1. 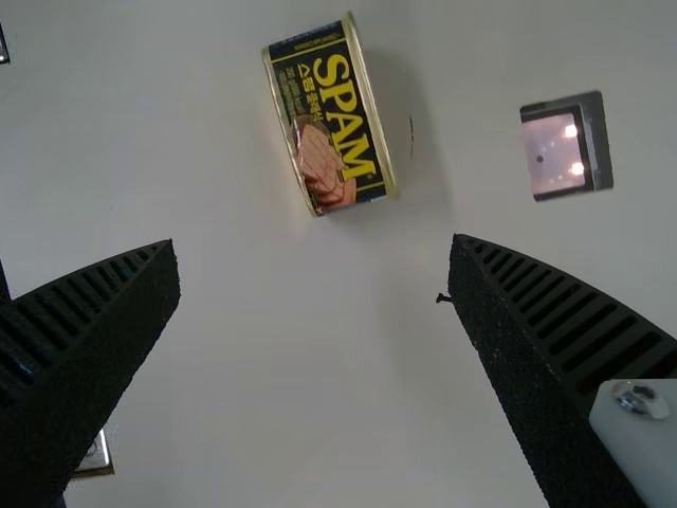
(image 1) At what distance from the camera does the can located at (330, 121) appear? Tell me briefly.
Along the camera's viewing axis, the can located at (330, 121) is 216 mm out.
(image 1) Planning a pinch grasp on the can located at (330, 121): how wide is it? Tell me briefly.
To fit around the can located at (330, 121), the fingers should spread 51 mm.
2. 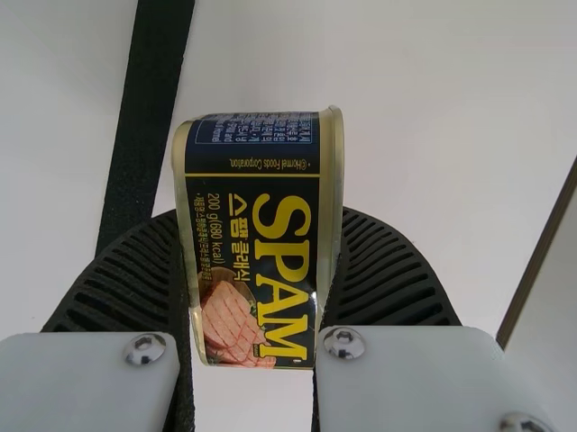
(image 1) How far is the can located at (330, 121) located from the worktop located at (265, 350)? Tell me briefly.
From the can located at (330, 121) to the worktop located at (265, 350) it is 158 mm.
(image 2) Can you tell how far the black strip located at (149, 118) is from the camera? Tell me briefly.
The range from the camera to the black strip located at (149, 118) is 179 mm.
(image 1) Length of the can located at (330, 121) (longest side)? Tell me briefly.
In real life, the can located at (330, 121) is about 92 mm long.
